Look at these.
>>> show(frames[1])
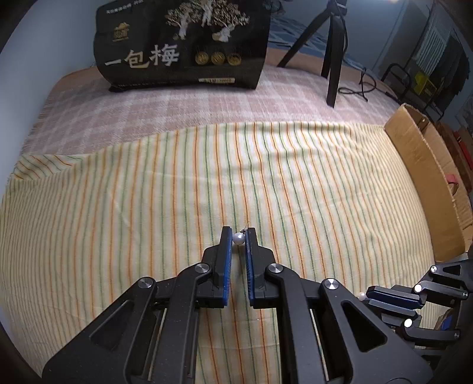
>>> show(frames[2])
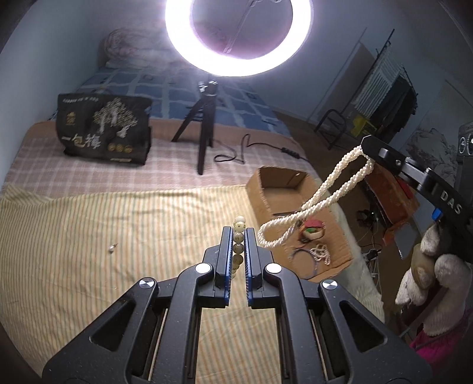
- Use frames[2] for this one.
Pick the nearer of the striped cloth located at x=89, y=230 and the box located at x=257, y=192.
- The striped cloth
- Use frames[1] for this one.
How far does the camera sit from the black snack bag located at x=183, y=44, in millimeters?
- 163 mm
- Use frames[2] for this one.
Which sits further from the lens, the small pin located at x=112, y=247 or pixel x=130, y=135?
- Pixel x=130, y=135
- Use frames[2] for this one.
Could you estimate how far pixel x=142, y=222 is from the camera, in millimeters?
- 280 mm
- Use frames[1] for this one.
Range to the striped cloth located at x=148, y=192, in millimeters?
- 135 mm
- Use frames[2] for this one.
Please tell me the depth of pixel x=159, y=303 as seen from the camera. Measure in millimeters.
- 63 mm
